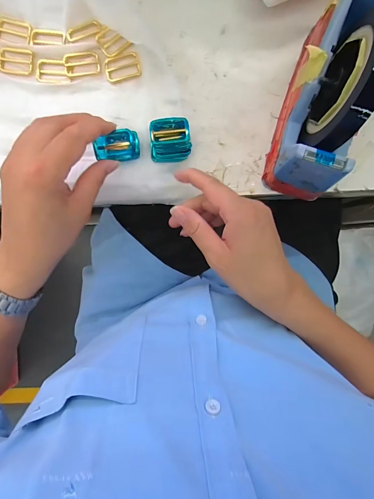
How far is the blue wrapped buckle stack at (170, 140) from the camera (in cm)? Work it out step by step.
Endpoints: (170, 117), (170, 163)
Actual span ≈ 5.5 cm
Span in the image = 163 − 117 = 46 px
Focal length ≈ 280 px
Depth = focal length × actual span ÷ span in the image = 280 × 5.5 ÷ 46 = 33.5 cm
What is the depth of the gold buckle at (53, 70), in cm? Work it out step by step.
Endpoints: (36, 77), (69, 77)
Actual span ≈ 4.2 cm
Span in the image = 69 − 36 = 33 px
Depth = focal length × actual span ÷ span in the image = 280 × 4.2 ÷ 33 = 35.6 cm
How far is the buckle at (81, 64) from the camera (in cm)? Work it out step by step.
Endpoints: (63, 63), (100, 64)
Actual span ≈ 4.6 cm
Span in the image = √((100 − 63)² + (64 − 63)²) = 37 px
Depth = focal length × actual span ÷ span in the image = 280 × 4.6 ÷ 37 = 34.8 cm
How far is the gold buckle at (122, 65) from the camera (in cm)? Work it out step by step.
Endpoints: (105, 72), (140, 63)
Actual span ≈ 4.6 cm
Span in the image = √((140 − 105)² + (72 − 63)²) = 36 px
Depth = focal length × actual span ÷ span in the image = 280 × 4.6 ÷ 36 = 35.8 cm
